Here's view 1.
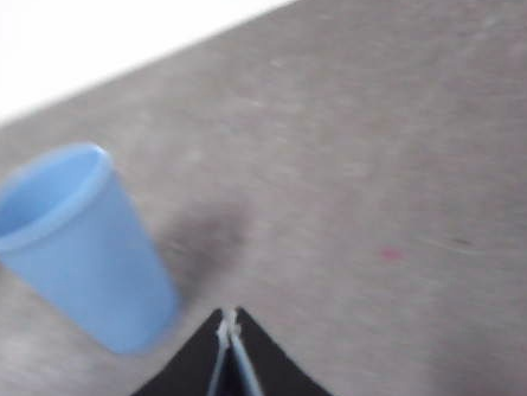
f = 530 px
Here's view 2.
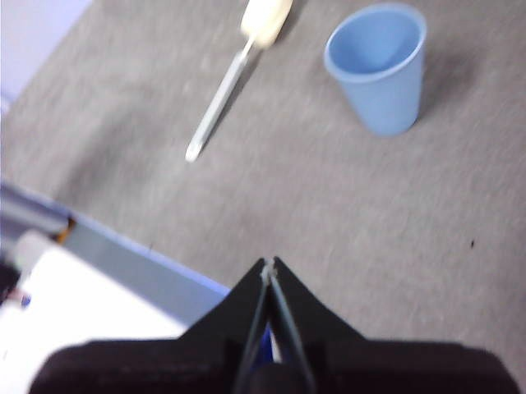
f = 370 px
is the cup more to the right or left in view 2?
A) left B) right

B

